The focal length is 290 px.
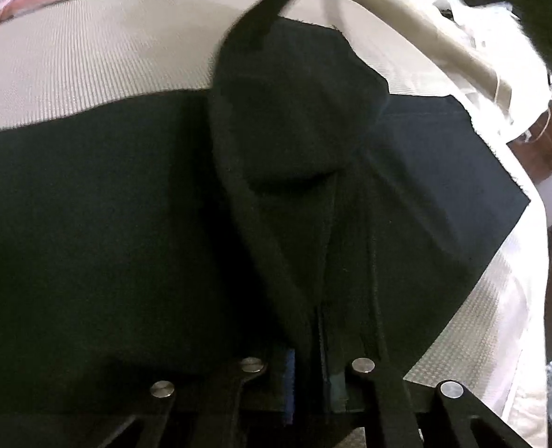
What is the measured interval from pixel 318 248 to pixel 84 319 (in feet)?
0.381

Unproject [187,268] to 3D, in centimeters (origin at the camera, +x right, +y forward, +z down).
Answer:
(-4.0, 12.3, 1.9)

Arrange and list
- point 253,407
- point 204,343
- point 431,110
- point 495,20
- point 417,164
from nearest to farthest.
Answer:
point 253,407
point 204,343
point 417,164
point 431,110
point 495,20

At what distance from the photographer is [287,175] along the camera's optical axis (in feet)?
0.526

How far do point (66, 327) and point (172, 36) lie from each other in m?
0.244

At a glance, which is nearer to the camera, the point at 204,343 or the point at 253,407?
the point at 253,407

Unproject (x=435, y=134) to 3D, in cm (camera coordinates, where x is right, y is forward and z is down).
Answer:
(16.0, 25.2, -9.3)

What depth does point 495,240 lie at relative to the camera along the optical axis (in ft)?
0.678

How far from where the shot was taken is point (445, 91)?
362mm

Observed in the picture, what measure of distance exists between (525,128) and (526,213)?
2.425ft

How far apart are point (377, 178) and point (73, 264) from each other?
0.618 ft

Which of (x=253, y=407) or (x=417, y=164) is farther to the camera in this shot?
(x=417, y=164)

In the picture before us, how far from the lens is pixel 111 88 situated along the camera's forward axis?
164 mm

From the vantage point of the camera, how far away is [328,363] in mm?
82

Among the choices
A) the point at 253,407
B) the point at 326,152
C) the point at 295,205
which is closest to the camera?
the point at 253,407

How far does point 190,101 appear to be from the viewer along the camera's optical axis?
0.547 ft

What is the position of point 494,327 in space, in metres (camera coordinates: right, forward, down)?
(0.164, 0.164, 0.079)

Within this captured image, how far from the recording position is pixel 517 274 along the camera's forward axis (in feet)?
0.673

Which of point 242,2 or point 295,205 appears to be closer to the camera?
point 295,205

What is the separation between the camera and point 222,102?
171 millimetres

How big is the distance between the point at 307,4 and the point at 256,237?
41.7 cm

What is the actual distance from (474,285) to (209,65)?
0.263m

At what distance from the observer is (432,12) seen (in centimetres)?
55.6
